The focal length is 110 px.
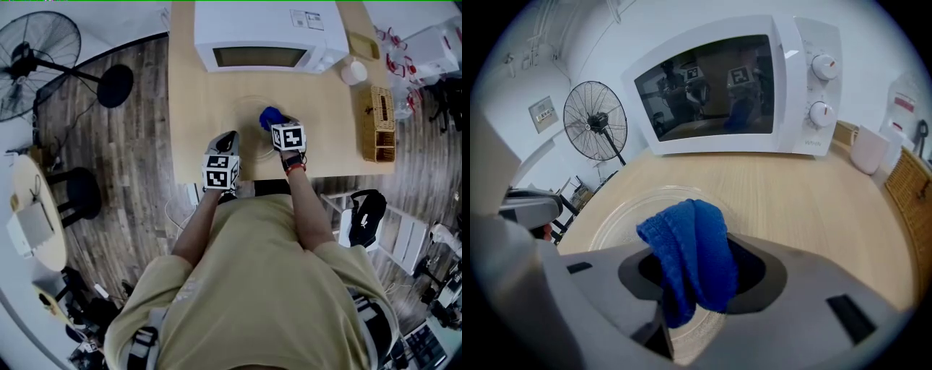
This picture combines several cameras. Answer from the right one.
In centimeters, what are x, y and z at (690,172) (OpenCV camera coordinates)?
(-2.6, -1.8, 23.0)

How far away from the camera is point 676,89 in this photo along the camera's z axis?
171mm

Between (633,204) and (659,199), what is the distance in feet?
0.203

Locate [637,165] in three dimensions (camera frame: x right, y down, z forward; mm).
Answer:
(-221, -52, 336)

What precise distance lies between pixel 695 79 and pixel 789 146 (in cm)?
21.1

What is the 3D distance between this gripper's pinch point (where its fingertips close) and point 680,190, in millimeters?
102

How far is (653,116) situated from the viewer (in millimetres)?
228

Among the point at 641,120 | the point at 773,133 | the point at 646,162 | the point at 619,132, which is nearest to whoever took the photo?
the point at 773,133

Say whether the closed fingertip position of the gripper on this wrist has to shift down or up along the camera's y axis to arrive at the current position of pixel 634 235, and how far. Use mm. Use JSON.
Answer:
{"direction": "down", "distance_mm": 31}

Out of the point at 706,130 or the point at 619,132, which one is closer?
the point at 706,130

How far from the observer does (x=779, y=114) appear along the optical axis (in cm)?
14.3

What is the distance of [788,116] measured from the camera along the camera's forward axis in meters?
0.134

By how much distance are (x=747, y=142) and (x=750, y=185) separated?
0.092m

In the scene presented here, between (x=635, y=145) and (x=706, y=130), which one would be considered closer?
(x=706, y=130)

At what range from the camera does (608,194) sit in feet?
0.820

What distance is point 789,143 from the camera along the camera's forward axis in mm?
165

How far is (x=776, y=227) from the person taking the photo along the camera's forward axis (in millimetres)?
112

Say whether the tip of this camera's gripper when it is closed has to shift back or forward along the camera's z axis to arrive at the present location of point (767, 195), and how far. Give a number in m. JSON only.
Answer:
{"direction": "forward", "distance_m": 0.040}

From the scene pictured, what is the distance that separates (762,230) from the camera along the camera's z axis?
11.4 cm

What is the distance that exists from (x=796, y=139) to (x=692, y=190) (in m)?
0.209

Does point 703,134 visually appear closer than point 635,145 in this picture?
Yes

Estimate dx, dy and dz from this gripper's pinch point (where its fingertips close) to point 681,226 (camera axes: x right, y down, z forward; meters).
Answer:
(-0.009, -0.019, -0.028)

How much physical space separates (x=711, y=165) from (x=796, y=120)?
7.00 inches

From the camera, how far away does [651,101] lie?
7.89 inches

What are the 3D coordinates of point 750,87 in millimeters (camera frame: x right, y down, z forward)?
(74, -148, 134)

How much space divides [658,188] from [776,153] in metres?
0.266

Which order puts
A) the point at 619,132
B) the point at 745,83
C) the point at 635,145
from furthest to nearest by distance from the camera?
the point at 635,145
the point at 619,132
the point at 745,83
